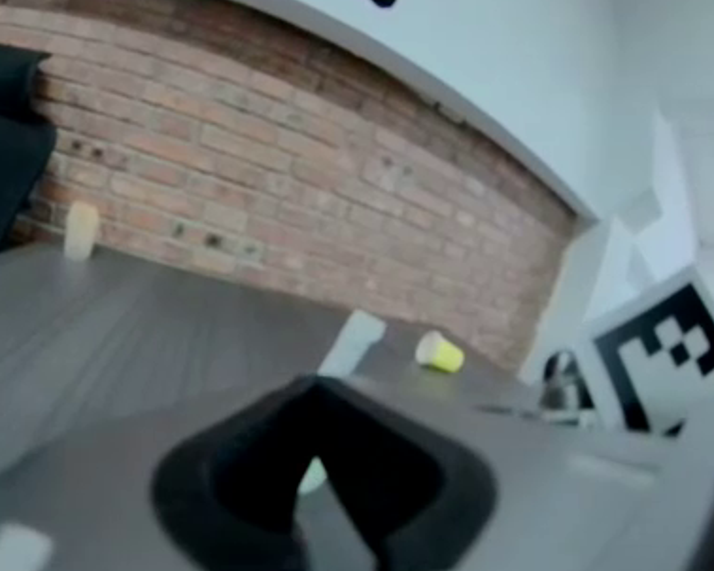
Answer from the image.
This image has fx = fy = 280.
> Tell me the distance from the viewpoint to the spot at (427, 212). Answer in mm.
823mm.
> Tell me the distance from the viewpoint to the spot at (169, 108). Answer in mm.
459mm.
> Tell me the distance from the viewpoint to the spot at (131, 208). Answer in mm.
494mm.
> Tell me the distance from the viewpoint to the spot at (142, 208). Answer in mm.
506mm.
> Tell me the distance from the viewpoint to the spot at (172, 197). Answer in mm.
527mm.
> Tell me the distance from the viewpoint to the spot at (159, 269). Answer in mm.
519mm.
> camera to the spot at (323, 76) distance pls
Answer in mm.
576mm.
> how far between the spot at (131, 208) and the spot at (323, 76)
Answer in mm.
562mm.
